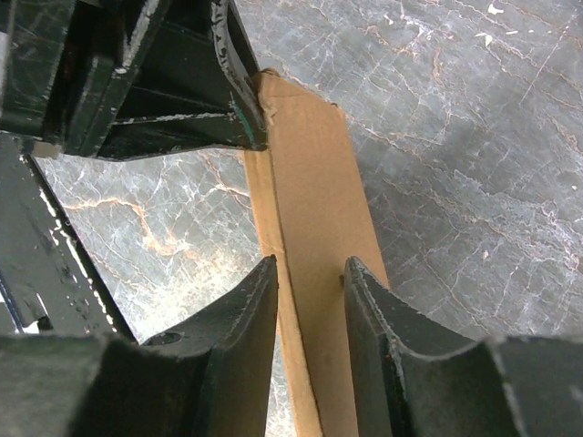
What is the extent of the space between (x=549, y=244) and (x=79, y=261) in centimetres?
32.7

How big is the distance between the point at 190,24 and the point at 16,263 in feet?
0.91

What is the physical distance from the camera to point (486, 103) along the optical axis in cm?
26.8

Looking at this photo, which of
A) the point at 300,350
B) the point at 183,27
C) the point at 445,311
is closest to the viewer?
the point at 183,27

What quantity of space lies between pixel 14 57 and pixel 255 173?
0.09 meters

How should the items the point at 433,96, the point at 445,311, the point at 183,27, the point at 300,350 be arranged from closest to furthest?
the point at 183,27 → the point at 300,350 → the point at 445,311 → the point at 433,96

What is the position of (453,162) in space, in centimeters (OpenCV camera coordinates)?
(11.1, -3.8, 26.4)

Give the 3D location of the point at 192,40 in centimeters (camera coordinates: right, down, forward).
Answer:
(-3.0, -5.4, 12.0)

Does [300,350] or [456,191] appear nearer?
[300,350]

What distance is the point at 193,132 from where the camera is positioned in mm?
161

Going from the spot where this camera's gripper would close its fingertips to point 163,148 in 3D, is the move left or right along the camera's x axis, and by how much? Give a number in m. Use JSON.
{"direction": "left", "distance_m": 0.057}

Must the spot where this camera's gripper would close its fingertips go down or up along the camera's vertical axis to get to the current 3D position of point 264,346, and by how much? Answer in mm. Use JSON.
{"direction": "down", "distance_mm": 18}

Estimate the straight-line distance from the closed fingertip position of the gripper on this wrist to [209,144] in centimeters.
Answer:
6.8

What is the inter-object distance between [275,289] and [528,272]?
0.19 m

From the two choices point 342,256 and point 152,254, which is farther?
point 152,254

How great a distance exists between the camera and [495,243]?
24.8 centimetres

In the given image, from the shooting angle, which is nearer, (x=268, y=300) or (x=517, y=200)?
(x=268, y=300)

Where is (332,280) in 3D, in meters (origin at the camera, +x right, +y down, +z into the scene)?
(0.016, 0.024, 0.152)

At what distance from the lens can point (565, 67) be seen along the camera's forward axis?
264 mm

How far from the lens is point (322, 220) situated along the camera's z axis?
0.517 ft

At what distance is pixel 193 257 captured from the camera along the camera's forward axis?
28.3 centimetres

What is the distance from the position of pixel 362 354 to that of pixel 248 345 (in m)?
0.03

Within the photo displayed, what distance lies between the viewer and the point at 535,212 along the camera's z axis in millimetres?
248

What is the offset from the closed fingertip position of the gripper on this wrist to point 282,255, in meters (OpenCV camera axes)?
(-0.010, -0.003, -0.001)

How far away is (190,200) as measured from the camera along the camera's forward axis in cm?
29.3

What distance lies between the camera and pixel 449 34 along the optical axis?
0.932ft

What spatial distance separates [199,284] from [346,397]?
0.533 ft
